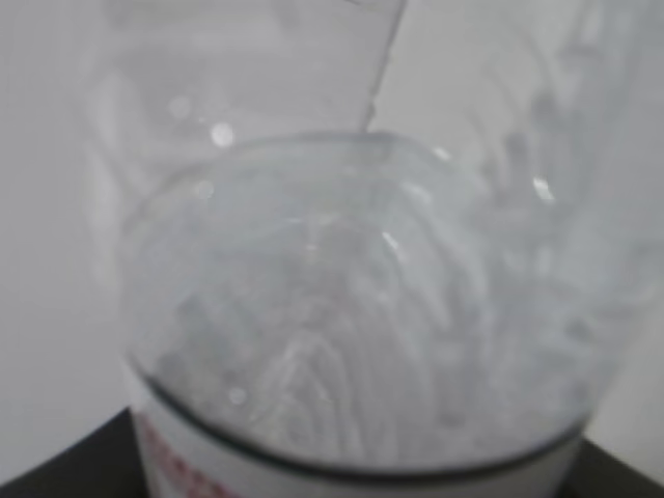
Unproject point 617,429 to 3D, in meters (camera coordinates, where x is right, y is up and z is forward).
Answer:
(0.098, -0.067, 0.178)

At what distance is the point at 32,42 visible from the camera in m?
0.241

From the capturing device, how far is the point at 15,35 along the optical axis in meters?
0.240

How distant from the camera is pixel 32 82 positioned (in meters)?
0.237

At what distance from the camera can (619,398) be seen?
7.08 inches

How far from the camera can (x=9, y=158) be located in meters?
0.227

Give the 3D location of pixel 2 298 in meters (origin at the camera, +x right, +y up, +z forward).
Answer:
(-0.137, -0.026, 0.212)

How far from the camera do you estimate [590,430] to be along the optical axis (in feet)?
0.623

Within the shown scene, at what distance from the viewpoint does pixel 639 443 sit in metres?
0.169

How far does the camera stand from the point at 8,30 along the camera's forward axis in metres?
0.240

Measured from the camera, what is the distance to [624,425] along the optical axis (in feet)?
0.577
